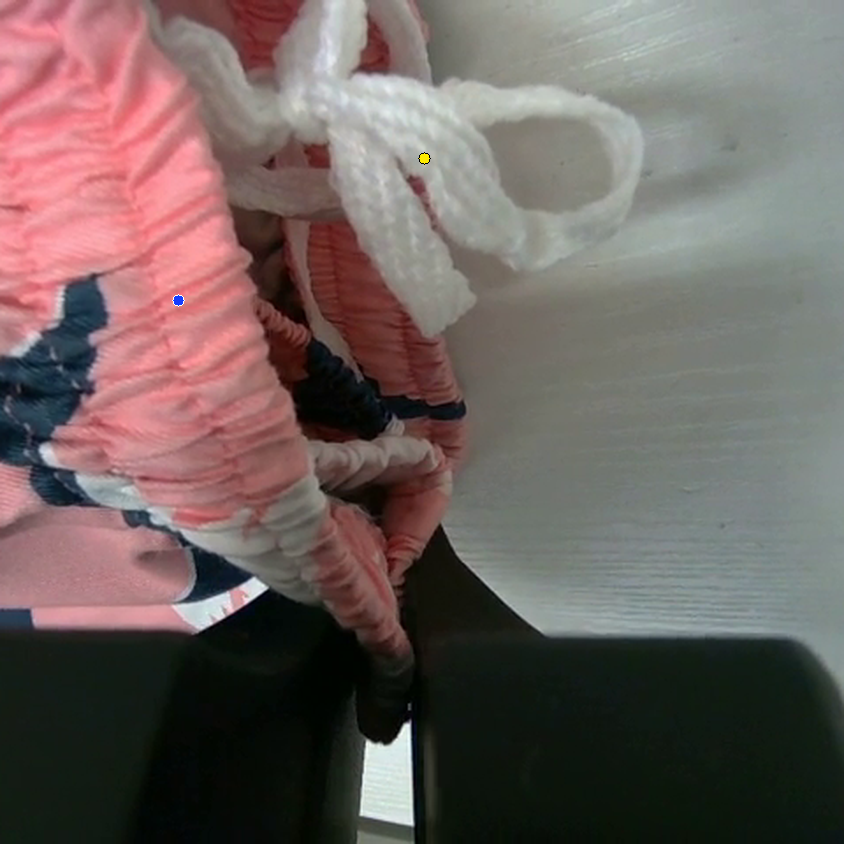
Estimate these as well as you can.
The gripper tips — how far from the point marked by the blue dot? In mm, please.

About 89 millimeters

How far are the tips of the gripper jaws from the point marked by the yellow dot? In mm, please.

About 83 millimeters

